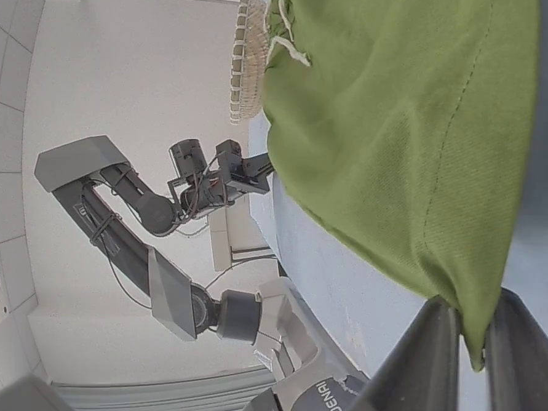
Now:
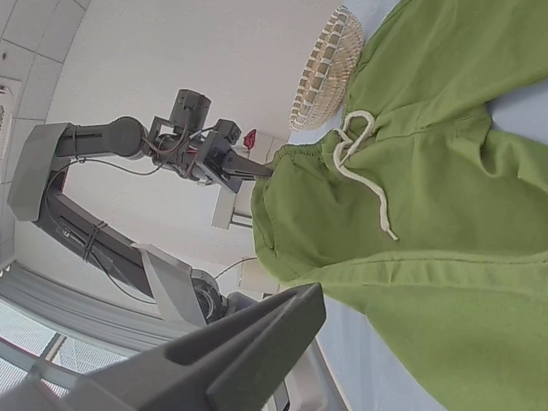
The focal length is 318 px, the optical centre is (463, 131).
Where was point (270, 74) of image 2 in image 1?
[217, 105]
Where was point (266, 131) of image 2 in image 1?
hidden
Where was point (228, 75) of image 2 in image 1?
[177, 121]
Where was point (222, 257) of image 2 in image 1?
hidden
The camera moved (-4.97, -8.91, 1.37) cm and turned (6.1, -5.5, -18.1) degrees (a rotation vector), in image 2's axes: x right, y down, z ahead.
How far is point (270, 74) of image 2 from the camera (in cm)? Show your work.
In image 1: (217, 105)
Lens distortion: too large to triangulate
Depth ≈ 292.3 cm
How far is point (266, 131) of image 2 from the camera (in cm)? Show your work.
In image 1: hidden, so can't triangulate
Depth ≈ 309.0 cm
